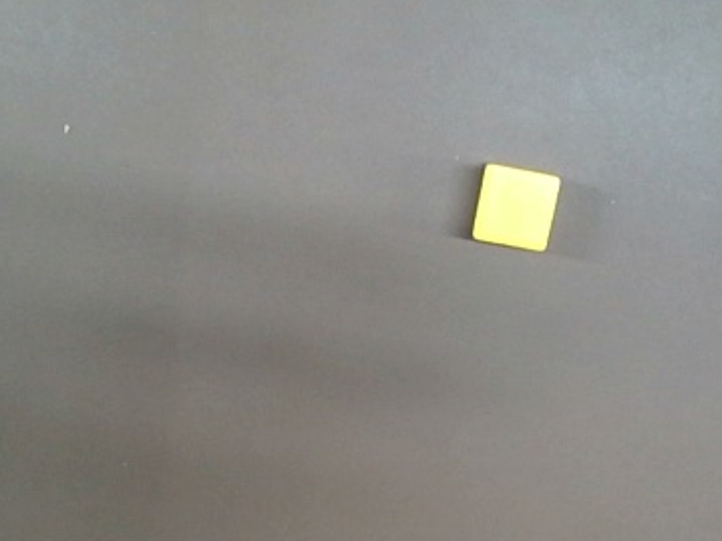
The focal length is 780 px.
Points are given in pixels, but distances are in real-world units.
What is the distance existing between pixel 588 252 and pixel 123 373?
1.220ft

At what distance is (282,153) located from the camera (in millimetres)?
581

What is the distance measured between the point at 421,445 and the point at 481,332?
102mm

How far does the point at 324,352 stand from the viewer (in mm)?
599

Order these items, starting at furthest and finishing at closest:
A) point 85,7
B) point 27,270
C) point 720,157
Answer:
point 27,270, point 85,7, point 720,157

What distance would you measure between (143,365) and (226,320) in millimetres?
79

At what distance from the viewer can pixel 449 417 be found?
591 millimetres

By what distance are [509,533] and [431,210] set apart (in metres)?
0.263

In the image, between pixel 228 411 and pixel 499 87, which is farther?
pixel 228 411

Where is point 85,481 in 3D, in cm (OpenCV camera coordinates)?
(-23.0, 17.7, 64.9)

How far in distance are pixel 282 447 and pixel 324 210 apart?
19.1 cm

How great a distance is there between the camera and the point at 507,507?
0.595 metres

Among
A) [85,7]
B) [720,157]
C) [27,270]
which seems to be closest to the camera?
[720,157]

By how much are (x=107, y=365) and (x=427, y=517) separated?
0.283m

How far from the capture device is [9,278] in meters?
0.630

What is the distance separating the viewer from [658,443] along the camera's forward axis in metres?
0.568

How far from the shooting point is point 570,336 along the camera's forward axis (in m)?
0.567

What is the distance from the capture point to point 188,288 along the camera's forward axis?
23.94 inches

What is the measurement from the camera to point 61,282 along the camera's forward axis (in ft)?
2.047

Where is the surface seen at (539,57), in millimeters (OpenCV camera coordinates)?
(123, -145, 542)

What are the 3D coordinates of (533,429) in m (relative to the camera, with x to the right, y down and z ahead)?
(0.133, 0.122, 0.582)

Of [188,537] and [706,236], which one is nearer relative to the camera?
[706,236]
